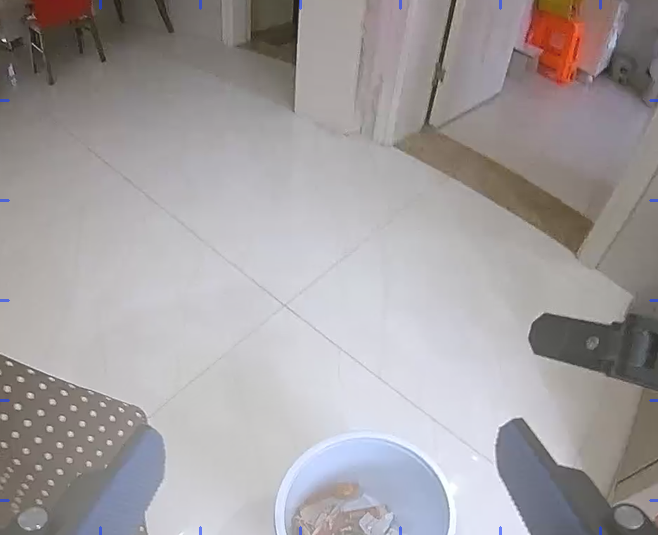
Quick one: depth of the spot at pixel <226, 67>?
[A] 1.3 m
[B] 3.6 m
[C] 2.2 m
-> C
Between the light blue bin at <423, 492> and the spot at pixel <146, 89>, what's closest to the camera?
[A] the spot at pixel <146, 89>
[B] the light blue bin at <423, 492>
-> B
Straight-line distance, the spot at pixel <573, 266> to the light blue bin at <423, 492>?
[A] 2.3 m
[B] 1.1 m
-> B
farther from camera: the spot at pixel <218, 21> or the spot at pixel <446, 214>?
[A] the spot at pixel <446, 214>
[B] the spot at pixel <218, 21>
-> B
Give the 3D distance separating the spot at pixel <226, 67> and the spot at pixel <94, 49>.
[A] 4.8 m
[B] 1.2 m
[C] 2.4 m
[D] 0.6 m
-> B
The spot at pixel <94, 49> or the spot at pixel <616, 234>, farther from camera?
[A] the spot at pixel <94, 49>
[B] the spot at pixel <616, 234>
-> A
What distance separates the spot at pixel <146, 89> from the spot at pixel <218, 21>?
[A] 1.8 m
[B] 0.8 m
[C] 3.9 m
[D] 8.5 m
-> B
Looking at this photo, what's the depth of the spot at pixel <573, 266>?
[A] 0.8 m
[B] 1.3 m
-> B
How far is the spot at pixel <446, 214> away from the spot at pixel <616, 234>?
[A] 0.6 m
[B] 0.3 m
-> A
